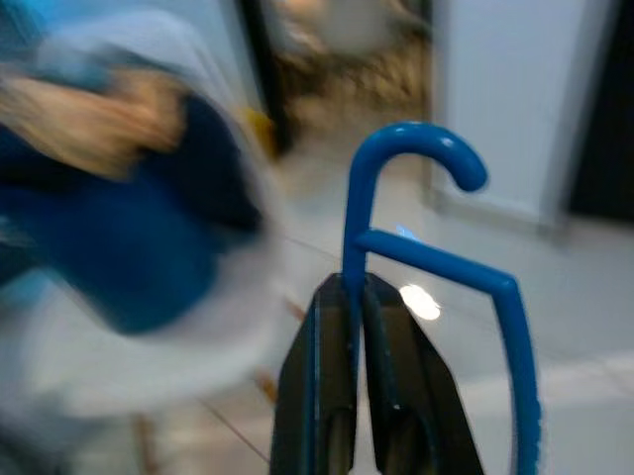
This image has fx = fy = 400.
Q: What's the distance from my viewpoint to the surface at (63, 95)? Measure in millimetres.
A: 430 millimetres
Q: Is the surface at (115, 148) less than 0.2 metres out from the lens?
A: No
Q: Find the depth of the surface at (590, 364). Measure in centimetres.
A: 87.1 centimetres
